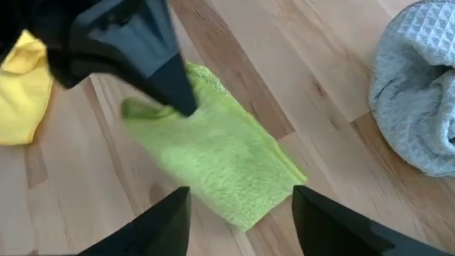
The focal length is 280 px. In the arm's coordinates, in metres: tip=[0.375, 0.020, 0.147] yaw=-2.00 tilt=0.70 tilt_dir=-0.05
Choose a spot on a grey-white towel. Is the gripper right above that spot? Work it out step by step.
Grey-white towel: pixel (435, 97)
Going straight down, the gripper lands at: (280, 216)
Error right in the image ≈ 0.119 m
Error up in the image ≈ 0.081 m
Image right, in the arm's axes = (cos(yaw), sin(yaw)) = (cos(-2.00), sin(-2.00)) = (-0.416, -0.909)
Image up, in the arm's axes = (-sin(yaw), cos(yaw)) = (0.909, -0.416)
Move = error right * image right + error up * image up = 0.119 * (-0.416, -0.909) + 0.081 * (0.909, -0.416) = (0.024, -0.142) m
New position = tip + move = (0.375, 0.020) + (0.024, -0.142) = (0.399, -0.122) m
Distance to move = sqrt(0.024^2 + (-0.142)^2) = 0.144 m
Lined up (within 0.02 m)? 0.144 >= 0.02, so no
